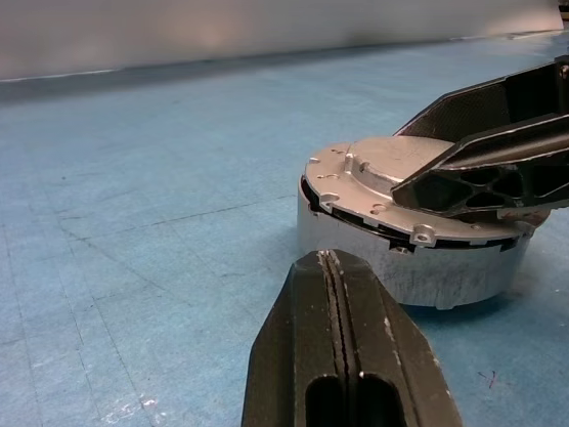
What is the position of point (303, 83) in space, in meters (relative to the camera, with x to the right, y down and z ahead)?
(0.021, -0.144, 0.449)

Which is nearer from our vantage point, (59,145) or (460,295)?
(460,295)

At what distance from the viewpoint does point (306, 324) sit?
0.07 metres

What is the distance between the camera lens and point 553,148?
4.04 inches

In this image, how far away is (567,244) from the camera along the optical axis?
0.18 metres

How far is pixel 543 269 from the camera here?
0.17 m

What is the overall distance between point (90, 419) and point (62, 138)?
25.1 centimetres

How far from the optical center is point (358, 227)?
0.427 ft

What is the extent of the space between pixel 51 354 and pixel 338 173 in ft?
0.38

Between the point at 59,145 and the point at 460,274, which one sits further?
the point at 59,145

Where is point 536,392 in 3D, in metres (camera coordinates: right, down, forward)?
(0.073, 0.052, 0.117)

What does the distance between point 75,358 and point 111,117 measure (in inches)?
10.66

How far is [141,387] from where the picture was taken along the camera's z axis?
4.70 inches

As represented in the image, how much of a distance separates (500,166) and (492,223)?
0.02m

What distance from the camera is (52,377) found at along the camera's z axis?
123mm

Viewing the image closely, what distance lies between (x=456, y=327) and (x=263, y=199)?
0.12 meters

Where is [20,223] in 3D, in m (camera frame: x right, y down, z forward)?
(-0.131, 0.005, 0.200)

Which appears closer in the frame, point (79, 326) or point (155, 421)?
point (155, 421)

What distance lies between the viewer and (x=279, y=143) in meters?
0.29

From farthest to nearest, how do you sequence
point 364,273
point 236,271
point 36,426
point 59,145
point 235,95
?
point 235,95 → point 59,145 → point 236,271 → point 36,426 → point 364,273

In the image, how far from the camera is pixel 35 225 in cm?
19.8

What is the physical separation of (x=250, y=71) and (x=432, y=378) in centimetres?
48.8

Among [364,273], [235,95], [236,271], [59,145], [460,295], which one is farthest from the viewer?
[235,95]
